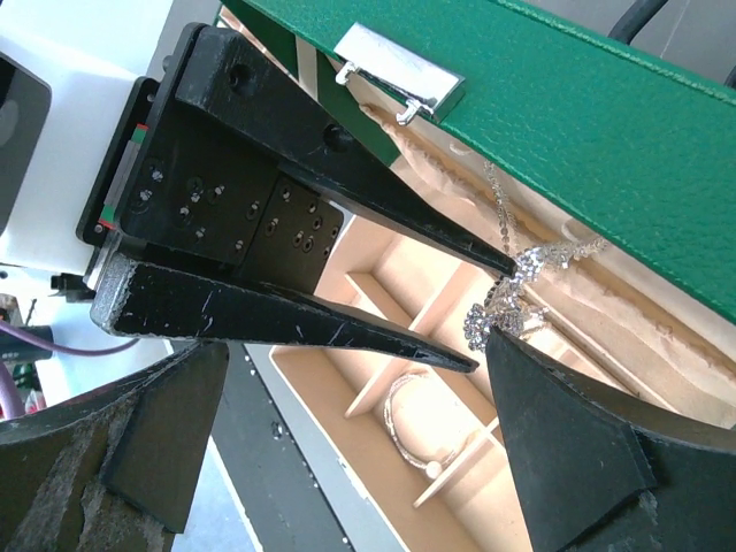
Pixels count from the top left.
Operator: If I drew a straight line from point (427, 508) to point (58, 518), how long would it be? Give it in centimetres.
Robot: 28.6 cm
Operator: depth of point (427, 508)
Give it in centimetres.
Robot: 31.0 cm
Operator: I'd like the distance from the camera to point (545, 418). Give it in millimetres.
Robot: 103 mm
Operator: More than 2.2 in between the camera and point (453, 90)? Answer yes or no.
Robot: yes
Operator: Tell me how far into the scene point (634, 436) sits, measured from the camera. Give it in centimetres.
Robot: 7.1 cm
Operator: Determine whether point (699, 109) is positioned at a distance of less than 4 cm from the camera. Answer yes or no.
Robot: no
